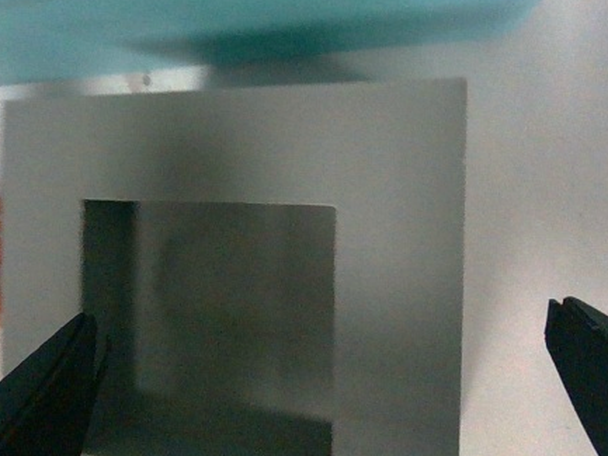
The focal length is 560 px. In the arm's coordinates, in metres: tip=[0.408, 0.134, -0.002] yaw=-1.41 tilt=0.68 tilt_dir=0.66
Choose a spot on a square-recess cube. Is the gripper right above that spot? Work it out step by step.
Square-recess cube: at (402, 215)
Where the gripper would land: (314, 310)
Error right in the picture ≈ 0.018 m
Error up in the picture ≈ 0.019 m
Picture right, in the arm's axes = (cos(yaw), sin(yaw)) = (cos(-1.41), sin(-1.41)) = (0.160, -0.987)
Picture up, in the arm's axes = (-sin(yaw), cos(yaw)) = (0.987, 0.160)
Move = error right × picture right + error up × picture up = 0.018 × (0.160, -0.987) + 0.019 × (0.987, 0.160) = (0.022, -0.015) m
New position = tip + move = (0.408, 0.134) + (0.022, -0.015) = (0.430, 0.119) m
Length of the move = √(0.022² + (-0.015)²) = 0.027 m
Lined up (within 0.02 m)? 0.027 ≥ 0.02, so no
